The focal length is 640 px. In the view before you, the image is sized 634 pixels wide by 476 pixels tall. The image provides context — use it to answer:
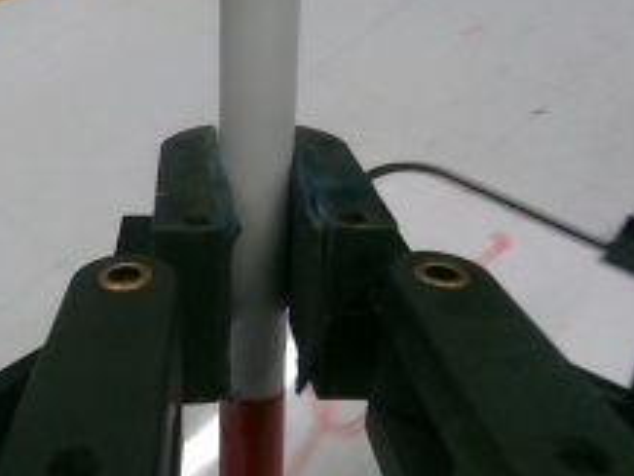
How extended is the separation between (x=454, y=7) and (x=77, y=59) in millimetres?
160

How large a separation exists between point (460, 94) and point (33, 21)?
0.594 feet

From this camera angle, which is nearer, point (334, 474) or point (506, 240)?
point (334, 474)

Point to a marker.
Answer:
(258, 91)

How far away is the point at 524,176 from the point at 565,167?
0.046 ft

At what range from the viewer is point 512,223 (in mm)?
185

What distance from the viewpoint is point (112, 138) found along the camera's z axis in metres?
0.208

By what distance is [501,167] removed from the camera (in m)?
0.208

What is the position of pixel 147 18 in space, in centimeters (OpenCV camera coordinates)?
(-7.3, -9.5, 26.5)

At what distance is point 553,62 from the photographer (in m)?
0.251

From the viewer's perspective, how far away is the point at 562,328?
162 millimetres

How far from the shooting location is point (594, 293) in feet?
0.557

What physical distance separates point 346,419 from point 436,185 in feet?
0.266

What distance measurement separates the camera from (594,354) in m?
0.158

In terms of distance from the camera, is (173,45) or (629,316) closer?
(629,316)

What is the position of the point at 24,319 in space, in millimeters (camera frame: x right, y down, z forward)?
(-76, 22, 156)

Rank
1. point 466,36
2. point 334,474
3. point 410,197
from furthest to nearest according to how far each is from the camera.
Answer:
point 466,36 > point 410,197 > point 334,474

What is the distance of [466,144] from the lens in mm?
215
